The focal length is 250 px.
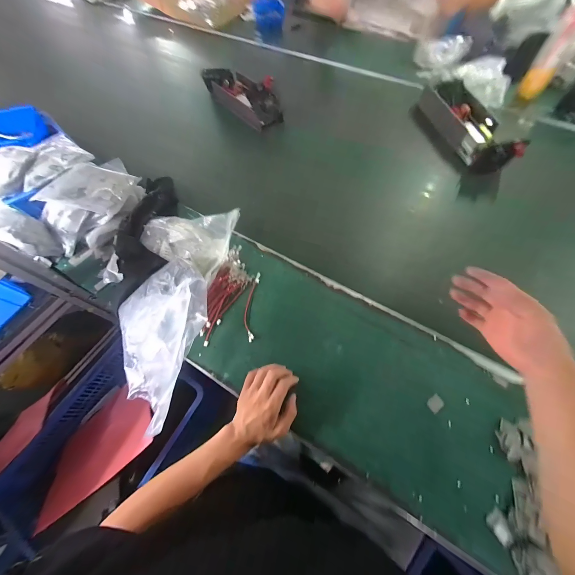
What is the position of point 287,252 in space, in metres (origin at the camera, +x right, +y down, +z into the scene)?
(0.001, -0.148, 1.071)

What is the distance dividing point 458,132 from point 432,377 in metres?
0.715

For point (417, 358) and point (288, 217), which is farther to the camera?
point (288, 217)

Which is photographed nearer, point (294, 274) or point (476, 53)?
point (294, 274)

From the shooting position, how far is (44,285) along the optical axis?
0.535 metres

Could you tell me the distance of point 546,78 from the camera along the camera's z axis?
742mm

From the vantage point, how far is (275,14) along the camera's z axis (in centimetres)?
104.6

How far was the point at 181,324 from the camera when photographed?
432mm

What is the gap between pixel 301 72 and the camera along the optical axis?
0.828m

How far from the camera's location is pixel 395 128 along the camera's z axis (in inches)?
33.12

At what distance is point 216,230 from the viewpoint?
57.3 centimetres

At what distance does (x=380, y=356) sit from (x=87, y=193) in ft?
2.366

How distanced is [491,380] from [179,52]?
178.5 cm

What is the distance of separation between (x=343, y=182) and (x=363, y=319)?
66.9 centimetres

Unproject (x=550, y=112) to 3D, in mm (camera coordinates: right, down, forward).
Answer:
(858, -572, 819)

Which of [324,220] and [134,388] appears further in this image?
[324,220]

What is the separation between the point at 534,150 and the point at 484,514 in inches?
50.71

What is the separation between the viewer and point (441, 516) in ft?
1.211

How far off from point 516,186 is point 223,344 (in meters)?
1.391

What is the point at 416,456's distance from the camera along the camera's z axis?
0.407 metres

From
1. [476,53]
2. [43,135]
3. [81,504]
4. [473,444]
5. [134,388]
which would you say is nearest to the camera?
[473,444]

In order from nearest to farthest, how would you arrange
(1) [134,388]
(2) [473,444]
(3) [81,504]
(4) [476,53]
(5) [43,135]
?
(2) [473,444] < (1) [134,388] < (5) [43,135] < (3) [81,504] < (4) [476,53]

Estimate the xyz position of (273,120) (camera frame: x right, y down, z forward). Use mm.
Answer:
(-44, -510, 766)
